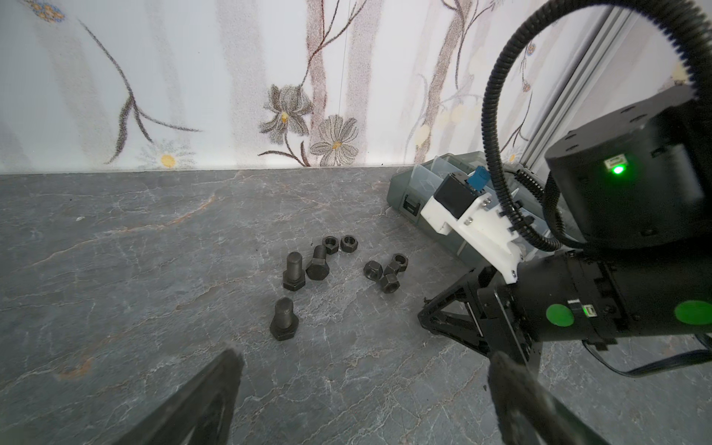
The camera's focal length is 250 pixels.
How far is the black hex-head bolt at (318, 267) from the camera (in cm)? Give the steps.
Actual size ≈ 3.8 cm
Edges: (313, 280), (326, 249)
Size in pixels = √((326 − 313)² + (280 − 249)²) = 34 px
Distance from the camera = focal length × actual size / size in pixels = 250 × 3.8 / 34 = 27.9 cm
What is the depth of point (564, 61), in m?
0.610
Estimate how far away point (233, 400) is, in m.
0.090
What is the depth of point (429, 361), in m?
0.249
